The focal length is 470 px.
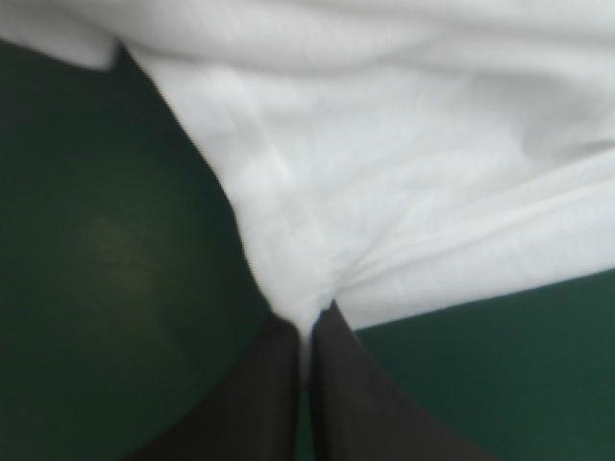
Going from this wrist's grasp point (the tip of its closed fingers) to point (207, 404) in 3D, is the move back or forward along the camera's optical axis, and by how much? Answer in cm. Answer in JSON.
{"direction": "back", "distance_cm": 4.8}

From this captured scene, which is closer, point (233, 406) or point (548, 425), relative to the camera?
point (233, 406)

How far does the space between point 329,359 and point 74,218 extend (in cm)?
10.7

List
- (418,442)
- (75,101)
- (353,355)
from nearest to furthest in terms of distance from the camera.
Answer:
(418,442) < (353,355) < (75,101)

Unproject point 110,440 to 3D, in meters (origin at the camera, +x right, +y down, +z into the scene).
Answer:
(-0.073, 0.088, 0.182)

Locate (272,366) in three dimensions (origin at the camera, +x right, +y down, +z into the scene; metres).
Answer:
(-0.006, 0.028, 0.084)

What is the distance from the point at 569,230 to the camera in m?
0.15

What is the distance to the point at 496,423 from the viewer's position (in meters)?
0.17

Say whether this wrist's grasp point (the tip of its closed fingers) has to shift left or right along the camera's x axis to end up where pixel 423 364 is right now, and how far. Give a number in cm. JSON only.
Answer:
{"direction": "right", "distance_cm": 4.0}

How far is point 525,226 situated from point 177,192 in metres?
0.11

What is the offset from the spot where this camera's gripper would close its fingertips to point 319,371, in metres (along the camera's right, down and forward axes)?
(0.001, -0.001, -0.032)

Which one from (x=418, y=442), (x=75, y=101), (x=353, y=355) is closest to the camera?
(x=418, y=442)

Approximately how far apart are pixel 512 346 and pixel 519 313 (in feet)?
0.04

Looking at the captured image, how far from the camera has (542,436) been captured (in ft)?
0.56

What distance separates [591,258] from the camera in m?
0.15

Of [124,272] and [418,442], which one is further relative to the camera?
[124,272]

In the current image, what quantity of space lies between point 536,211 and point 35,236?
16.0cm

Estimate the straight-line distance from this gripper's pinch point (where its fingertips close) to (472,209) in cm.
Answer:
6.3

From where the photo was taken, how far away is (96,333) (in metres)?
0.17

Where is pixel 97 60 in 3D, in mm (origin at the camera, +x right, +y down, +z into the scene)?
(-59, -42, 138)

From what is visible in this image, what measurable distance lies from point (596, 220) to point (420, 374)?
75mm

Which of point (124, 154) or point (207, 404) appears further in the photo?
point (124, 154)

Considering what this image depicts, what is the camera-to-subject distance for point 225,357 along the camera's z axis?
168 millimetres

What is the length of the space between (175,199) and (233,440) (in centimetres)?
10.0

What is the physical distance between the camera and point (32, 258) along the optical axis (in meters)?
0.16

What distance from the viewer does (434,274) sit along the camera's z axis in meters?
0.14

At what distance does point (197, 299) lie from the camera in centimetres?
16.2
